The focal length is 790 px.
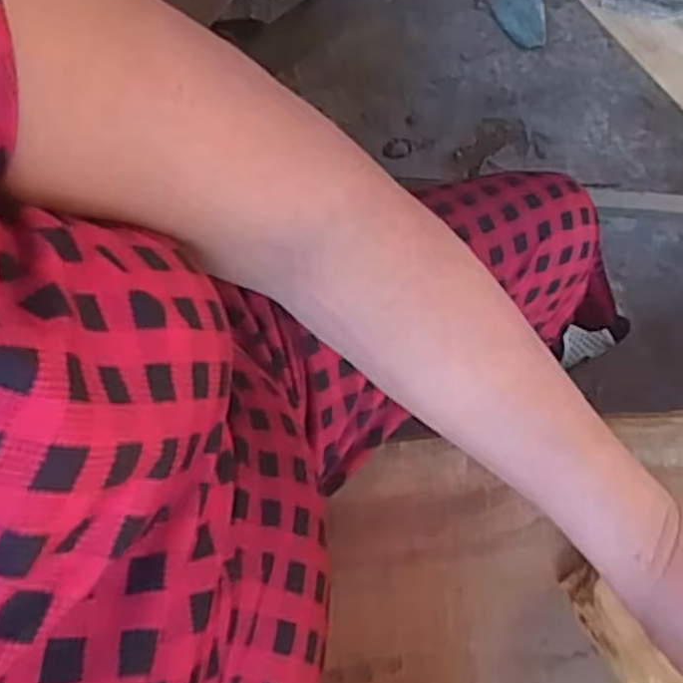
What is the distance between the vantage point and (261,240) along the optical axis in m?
0.299

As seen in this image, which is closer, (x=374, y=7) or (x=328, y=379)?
(x=328, y=379)

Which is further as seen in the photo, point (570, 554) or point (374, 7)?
point (374, 7)

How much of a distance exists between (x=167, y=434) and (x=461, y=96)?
1055mm

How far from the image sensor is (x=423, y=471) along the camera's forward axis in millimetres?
586

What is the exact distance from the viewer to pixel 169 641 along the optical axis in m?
0.273

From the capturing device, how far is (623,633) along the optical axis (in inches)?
19.61

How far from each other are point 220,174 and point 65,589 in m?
0.117

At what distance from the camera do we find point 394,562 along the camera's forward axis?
0.563 m

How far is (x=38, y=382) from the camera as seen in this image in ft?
0.606

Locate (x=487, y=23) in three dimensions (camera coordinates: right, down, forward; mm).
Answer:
(234, -520, 1211)

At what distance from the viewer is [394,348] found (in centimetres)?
32.5

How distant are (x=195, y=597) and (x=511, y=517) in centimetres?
33.5

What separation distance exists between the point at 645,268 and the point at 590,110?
280 mm

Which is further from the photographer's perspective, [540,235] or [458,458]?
[458,458]

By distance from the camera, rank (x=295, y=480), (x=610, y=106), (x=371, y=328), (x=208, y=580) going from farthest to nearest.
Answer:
(x=610, y=106) > (x=295, y=480) > (x=371, y=328) > (x=208, y=580)

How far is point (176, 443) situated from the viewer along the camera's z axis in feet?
0.774

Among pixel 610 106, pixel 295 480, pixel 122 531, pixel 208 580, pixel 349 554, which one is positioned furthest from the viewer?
pixel 610 106

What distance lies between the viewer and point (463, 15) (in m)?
1.216

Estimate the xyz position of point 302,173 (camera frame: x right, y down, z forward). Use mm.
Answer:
(-13, -59, 278)

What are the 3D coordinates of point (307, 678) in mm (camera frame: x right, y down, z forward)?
(-10, 133, 364)

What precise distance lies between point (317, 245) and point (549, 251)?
27.7 cm

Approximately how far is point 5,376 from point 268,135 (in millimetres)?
122
